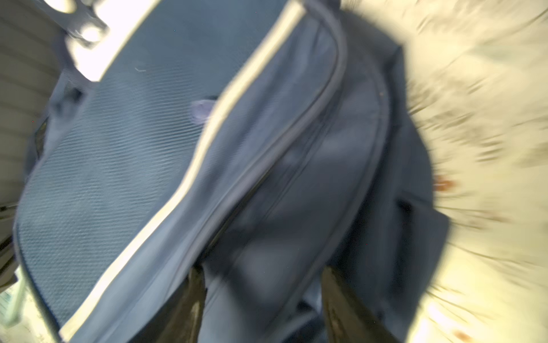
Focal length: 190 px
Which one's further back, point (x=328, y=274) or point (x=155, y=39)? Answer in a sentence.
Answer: Comparing point (x=155, y=39) and point (x=328, y=274), the more distant object is point (x=155, y=39).
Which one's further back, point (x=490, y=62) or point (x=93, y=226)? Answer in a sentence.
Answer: Comparing point (x=93, y=226) and point (x=490, y=62), the more distant object is point (x=490, y=62).
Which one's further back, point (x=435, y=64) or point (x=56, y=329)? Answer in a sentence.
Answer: Comparing point (x=56, y=329) and point (x=435, y=64), the more distant object is point (x=435, y=64).
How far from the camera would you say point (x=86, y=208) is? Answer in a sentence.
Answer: The range from the camera to point (x=86, y=208) is 11.8 cm.
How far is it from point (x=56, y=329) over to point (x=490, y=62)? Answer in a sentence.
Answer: Measured point to point, point (x=56, y=329) and point (x=490, y=62) are 35.7 cm apart.
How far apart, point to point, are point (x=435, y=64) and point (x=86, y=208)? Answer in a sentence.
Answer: Point (x=435, y=64) and point (x=86, y=208) sit about 29.6 cm from each other.
